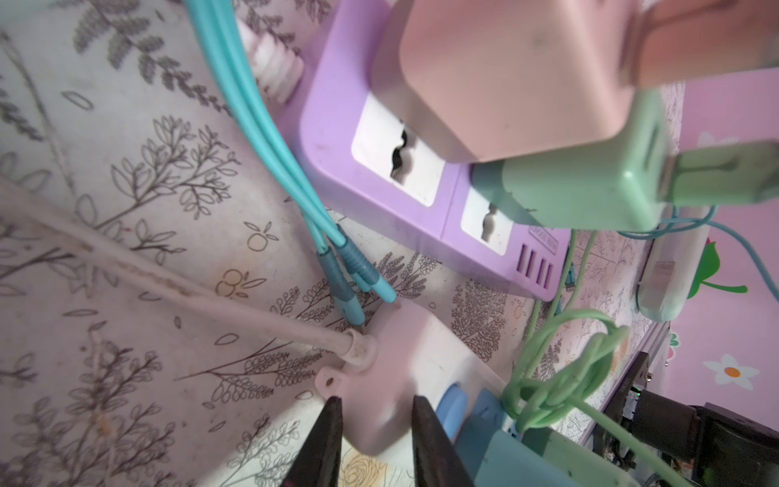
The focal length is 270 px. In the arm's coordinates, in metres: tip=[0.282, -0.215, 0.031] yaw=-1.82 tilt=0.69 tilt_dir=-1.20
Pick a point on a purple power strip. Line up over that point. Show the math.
Purple power strip: pixel (317, 120)
Where the gripper would land: (375, 413)
Gap right in the image ≈ -0.023 m
Gap up in the image ≈ 0.083 m
Image right, in the arm's axes = (cos(yaw), sin(yaw)) = (cos(-1.82), sin(-1.82)) = (-0.247, -0.969)
Image up, in the arm's axes = (-sin(yaw), cos(yaw)) = (0.969, -0.247)
Move = gap right * image right + gap up * image up = -0.023 * (-0.247, -0.969) + 0.083 * (0.969, -0.247) = (0.086, 0.002) m
Goal = tip + move = (0.282, -0.215) + (0.086, 0.002) = (0.368, -0.213) m
Length of the move = sqrt(0.086^2 + 0.002^2) = 0.086 m
Lined up before the move (within 0.02 m)? 0.086 >= 0.02, so no
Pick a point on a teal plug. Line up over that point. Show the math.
Teal plug: pixel (590, 186)
Where the gripper would land: (375, 413)
Gap right in the image ≈ 0.038 m
Gap up in the image ≈ 0.069 m
Image right, in the arm's axes = (cos(yaw), sin(yaw)) = (cos(-1.82), sin(-1.82)) = (-0.247, -0.969)
Image up, in the arm's axes = (-sin(yaw), cos(yaw)) = (0.969, -0.247)
Move = gap right * image right + gap up * image up = 0.038 * (-0.247, -0.969) + 0.069 * (0.969, -0.247) = (0.057, -0.054) m
Goal = tip + move = (0.282, -0.215) + (0.057, -0.054) = (0.339, -0.269) m
Length of the move = sqrt(0.057^2 + (-0.054)^2) = 0.079 m
Lined up before the move (within 0.02 m)? 0.079 >= 0.02, so no
